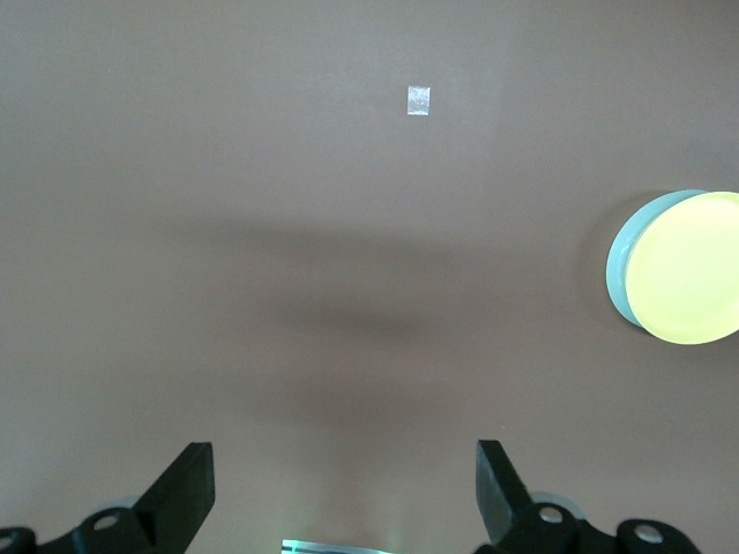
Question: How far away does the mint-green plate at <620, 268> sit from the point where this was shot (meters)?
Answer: 0.526 meters

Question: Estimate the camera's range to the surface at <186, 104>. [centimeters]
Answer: 49.2 centimeters

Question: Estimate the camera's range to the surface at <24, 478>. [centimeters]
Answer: 63.7 centimeters

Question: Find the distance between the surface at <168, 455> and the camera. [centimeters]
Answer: 62.7 centimeters

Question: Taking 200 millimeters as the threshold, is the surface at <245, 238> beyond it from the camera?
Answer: Yes

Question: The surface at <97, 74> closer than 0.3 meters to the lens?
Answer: No

